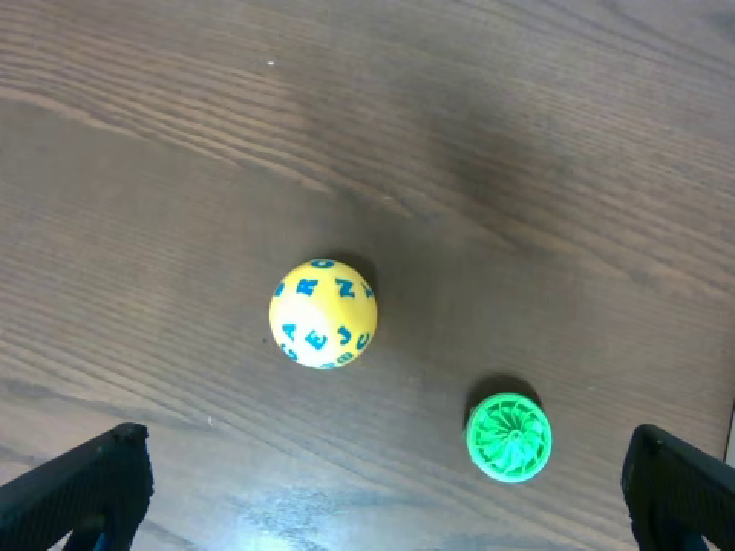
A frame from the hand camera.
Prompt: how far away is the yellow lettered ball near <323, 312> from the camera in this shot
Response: Depth: 28 centimeters.

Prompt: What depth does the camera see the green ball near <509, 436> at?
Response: Roughly 30 centimeters from the viewpoint.

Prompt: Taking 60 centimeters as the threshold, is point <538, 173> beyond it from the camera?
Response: no

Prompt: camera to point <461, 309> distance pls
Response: About 34 centimeters.

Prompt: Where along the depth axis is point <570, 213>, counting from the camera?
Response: Looks like 36 centimeters.

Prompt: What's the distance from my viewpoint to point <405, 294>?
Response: Around 35 centimeters.

